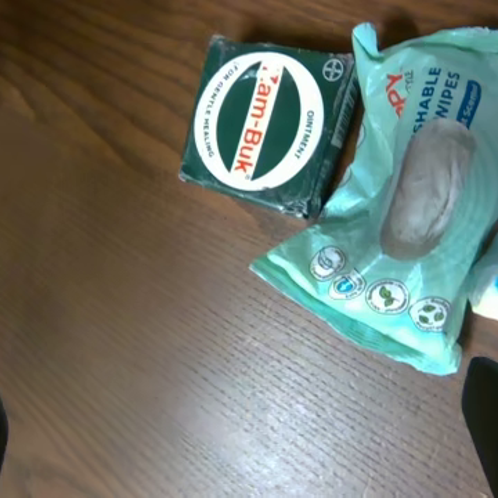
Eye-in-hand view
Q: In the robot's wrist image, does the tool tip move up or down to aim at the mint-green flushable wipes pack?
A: up
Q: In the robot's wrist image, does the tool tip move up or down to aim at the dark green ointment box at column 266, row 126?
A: up
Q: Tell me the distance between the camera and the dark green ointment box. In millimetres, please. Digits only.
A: 181
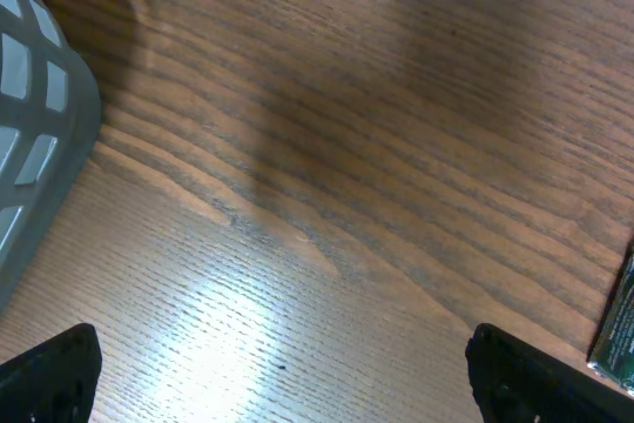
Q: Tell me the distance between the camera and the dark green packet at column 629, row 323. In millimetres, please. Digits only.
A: 172
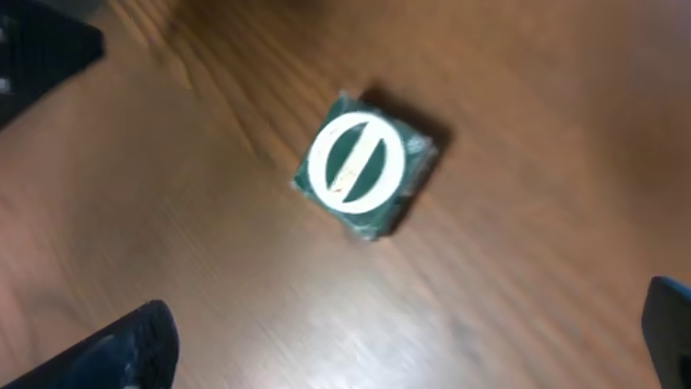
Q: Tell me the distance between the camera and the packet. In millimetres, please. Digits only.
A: 253
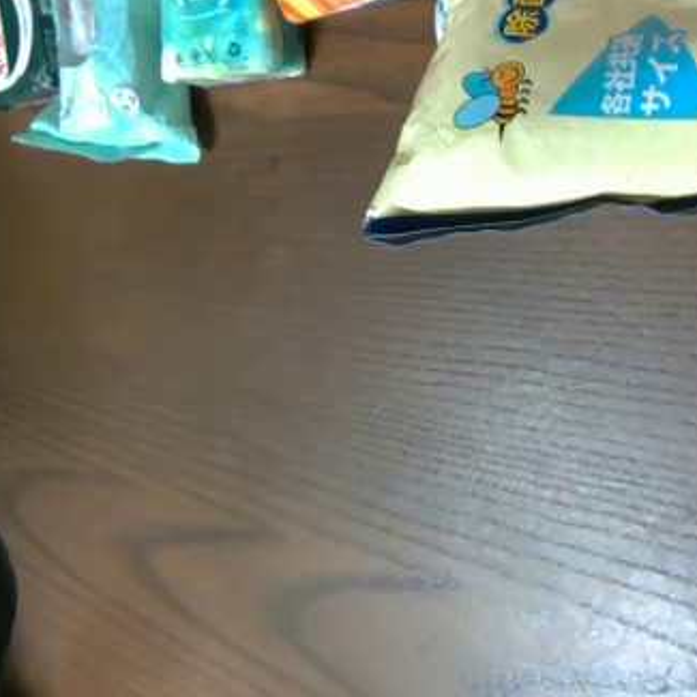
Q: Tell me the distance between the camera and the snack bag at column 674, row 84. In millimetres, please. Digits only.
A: 141
